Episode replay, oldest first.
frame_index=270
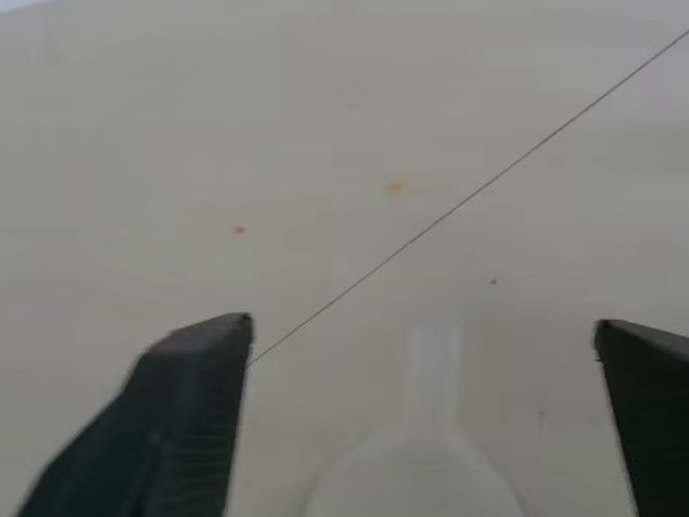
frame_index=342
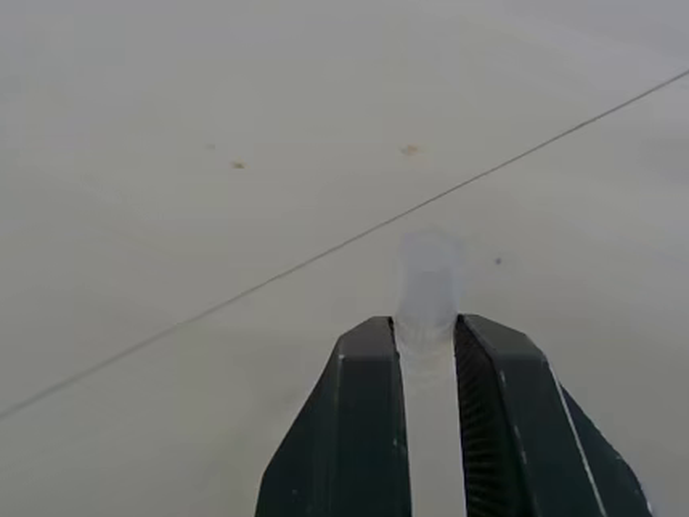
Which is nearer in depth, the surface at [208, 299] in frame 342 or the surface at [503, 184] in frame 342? The surface at [208, 299] in frame 342.
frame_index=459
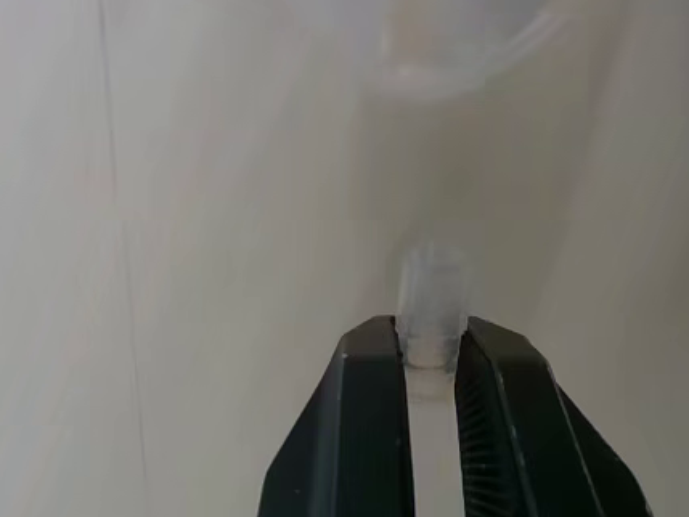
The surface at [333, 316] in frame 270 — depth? 22.1 cm.
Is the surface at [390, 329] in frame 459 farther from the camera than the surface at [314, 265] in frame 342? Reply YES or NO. NO.
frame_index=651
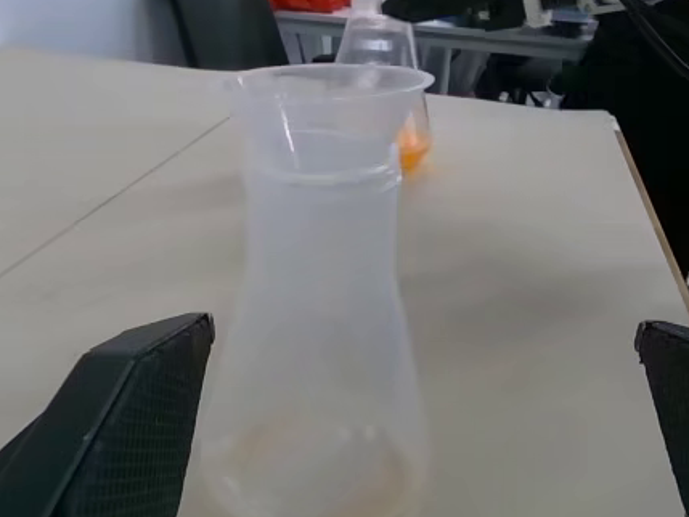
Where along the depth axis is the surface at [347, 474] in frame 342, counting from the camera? 6.1 cm.
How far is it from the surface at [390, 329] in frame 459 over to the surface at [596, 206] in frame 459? 6.6 cm.
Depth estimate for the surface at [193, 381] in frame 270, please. 7.2 cm.
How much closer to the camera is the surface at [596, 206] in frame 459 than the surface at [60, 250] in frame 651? 26.4 cm.
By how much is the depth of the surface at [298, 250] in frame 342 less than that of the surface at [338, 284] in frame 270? 3.4 cm.
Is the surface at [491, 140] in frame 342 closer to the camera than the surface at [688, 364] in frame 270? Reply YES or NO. NO.
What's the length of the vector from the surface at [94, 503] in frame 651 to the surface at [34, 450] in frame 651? 0.8 cm.
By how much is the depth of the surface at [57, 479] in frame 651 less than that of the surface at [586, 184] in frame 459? 7.4 cm.
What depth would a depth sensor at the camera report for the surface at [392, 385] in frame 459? 7.1 cm.
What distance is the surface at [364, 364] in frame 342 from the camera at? 7.5 cm.
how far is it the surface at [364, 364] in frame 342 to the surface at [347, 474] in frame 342 1.7 cm.
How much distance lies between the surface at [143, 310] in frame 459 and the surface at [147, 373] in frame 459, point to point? 2.9 cm.
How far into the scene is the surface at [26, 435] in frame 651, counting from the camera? 6.4 cm.
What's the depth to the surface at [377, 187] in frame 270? 28.7 cm.
